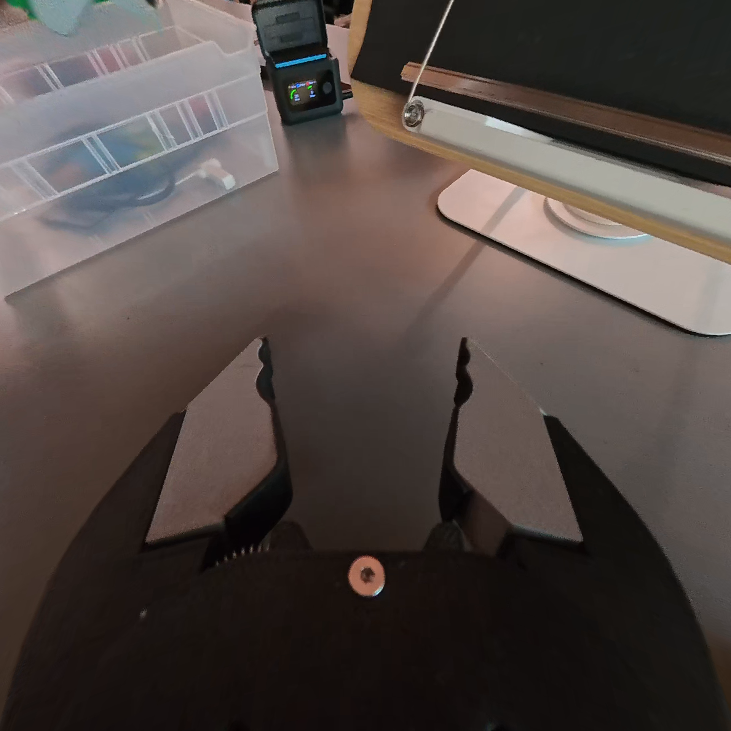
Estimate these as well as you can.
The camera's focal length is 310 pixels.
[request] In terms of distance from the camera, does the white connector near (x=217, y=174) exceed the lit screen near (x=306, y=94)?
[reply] nope
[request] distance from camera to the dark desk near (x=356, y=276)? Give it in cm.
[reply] ~23.5 cm
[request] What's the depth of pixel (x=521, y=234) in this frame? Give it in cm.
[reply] ~24.0 cm
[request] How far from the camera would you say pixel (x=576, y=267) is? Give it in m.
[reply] ~0.219 m
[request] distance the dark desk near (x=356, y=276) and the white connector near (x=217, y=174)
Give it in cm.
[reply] ~17.7 cm
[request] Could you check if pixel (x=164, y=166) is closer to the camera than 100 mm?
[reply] nope
